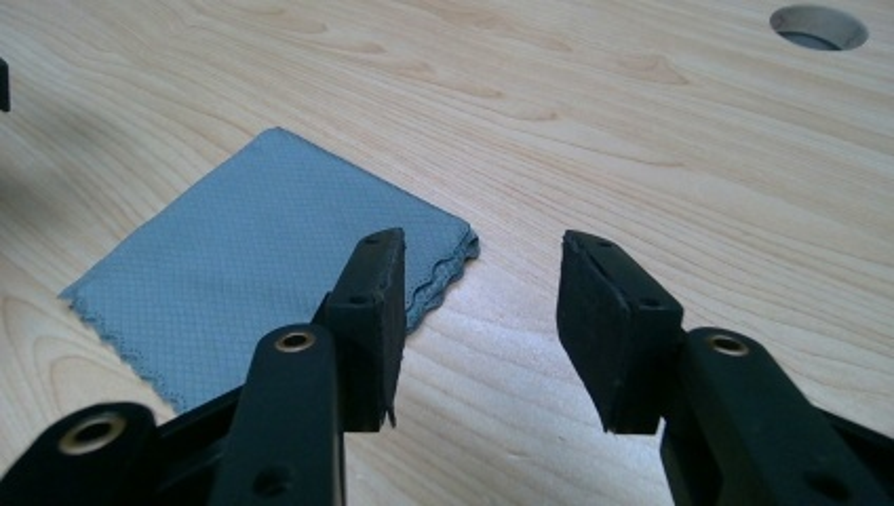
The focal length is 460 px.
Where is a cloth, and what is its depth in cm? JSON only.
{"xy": [222, 273], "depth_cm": 18.8}
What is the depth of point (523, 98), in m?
0.25
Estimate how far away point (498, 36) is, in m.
0.28
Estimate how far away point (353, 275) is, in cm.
8.2
